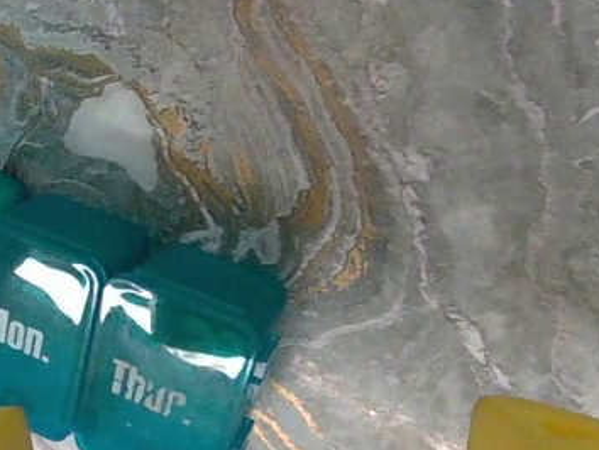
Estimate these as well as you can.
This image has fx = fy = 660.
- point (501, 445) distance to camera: 3.4 in
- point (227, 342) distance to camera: 4.3 in
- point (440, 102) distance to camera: 4.4 in
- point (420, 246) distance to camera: 4.7 in
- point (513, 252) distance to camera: 4.6 in
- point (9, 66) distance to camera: 5.0 in
